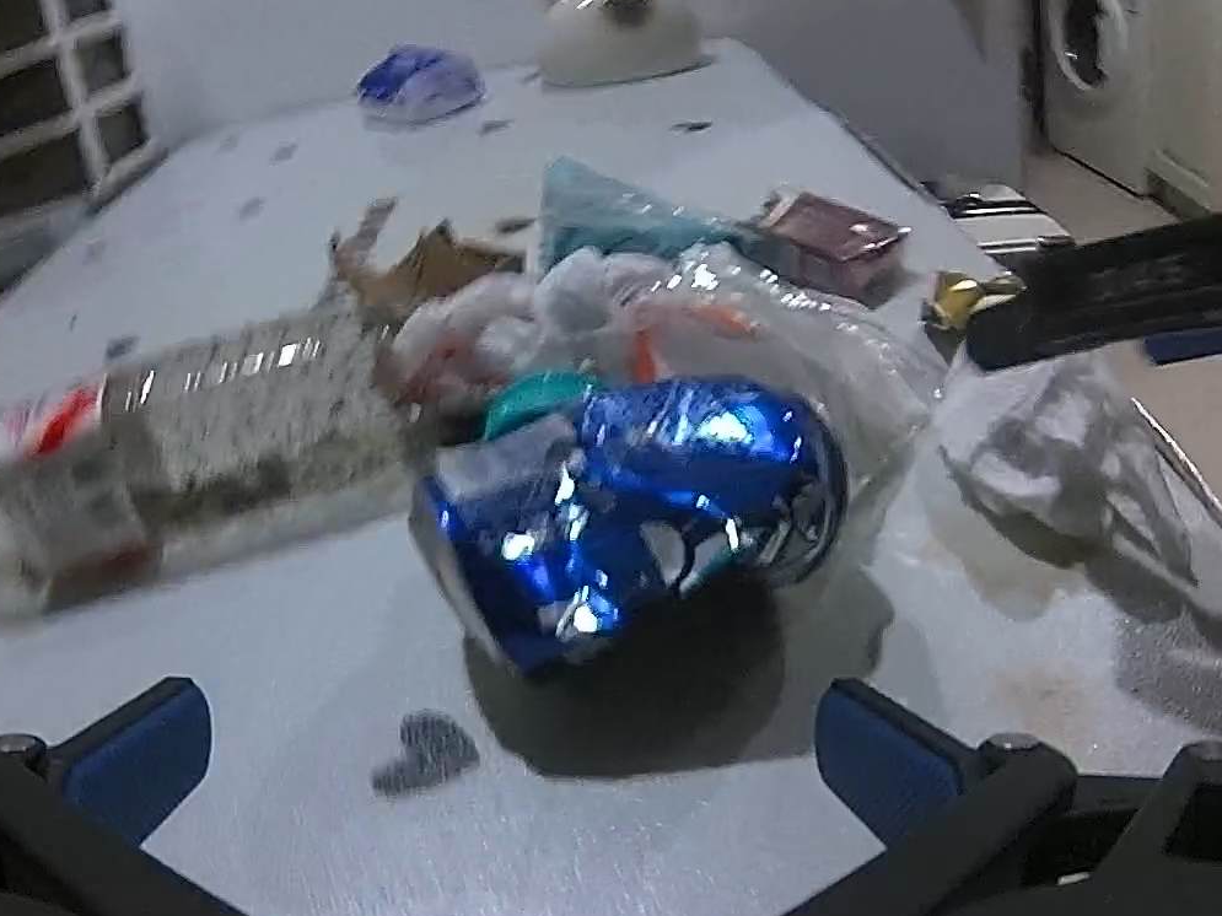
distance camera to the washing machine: 2.28 meters
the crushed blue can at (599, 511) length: 0.10 meters
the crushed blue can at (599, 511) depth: 0.22 meters
